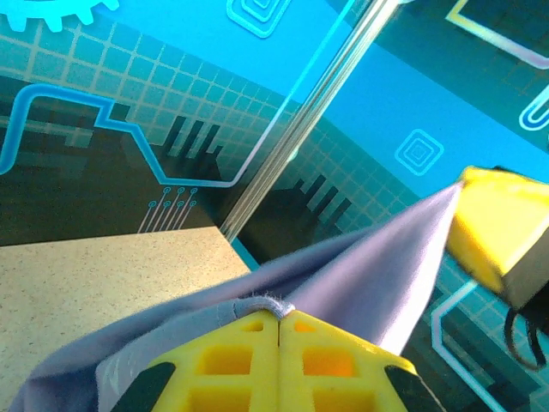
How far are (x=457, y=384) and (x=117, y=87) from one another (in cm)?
79.2

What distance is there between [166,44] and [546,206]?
1.643 ft

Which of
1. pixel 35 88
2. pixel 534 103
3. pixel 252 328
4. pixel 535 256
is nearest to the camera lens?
pixel 252 328

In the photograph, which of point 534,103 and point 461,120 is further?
point 461,120

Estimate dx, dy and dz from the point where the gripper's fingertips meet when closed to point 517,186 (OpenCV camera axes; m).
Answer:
(0.112, -0.043, 0.060)

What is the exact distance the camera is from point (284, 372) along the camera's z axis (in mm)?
61

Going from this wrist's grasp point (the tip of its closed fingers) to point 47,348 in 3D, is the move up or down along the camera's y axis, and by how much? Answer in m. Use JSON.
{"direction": "down", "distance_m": 0.165}

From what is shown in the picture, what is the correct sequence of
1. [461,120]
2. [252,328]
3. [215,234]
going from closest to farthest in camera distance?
[252,328] → [461,120] → [215,234]

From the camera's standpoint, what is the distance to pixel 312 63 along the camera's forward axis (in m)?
0.71

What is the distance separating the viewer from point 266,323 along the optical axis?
0.08 meters

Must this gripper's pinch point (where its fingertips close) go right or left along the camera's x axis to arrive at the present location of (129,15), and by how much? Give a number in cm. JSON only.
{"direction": "left", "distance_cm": 18.9}

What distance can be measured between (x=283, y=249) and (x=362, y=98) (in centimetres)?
41.3

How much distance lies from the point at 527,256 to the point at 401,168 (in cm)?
58.1

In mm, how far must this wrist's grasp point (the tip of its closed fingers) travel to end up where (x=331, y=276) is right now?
38

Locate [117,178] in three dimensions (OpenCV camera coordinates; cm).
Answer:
(-28.1, -4.9, 59.7)

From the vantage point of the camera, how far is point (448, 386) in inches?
25.42

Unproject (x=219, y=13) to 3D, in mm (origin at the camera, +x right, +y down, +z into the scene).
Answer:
(-84, -292, 503)

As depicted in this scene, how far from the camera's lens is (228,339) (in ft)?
0.24

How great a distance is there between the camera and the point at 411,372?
0.06 meters

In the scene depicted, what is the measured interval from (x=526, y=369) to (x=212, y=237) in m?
0.70

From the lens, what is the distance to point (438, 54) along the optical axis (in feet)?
2.11

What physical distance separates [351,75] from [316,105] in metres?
0.10

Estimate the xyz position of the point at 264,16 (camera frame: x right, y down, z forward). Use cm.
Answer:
(-1.7, -31.8, 55.9)

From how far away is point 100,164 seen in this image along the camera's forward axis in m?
0.55

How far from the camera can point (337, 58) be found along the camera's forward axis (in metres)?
0.73

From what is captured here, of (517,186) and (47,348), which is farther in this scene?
(47,348)

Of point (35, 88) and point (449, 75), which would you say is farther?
point (449, 75)
